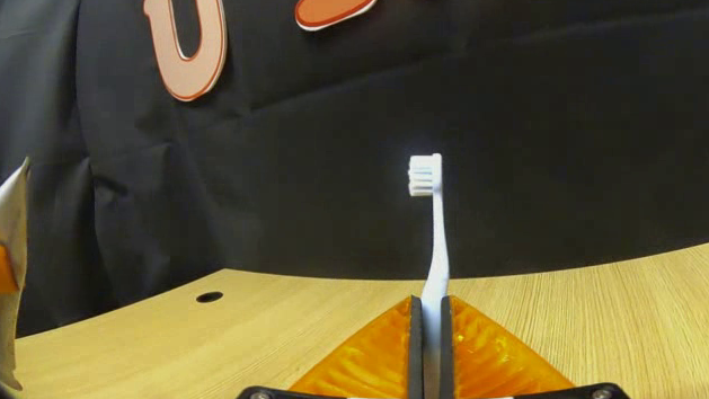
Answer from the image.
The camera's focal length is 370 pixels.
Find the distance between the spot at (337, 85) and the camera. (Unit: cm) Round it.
Approximately 42 cm
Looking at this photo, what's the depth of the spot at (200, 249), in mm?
Approximately 778 mm
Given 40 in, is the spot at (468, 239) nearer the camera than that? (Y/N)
Y
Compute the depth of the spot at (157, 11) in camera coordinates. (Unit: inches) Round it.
Approximately 21 in
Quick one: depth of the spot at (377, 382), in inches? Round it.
Approximately 4 in
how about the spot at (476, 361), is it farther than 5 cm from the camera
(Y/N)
Y
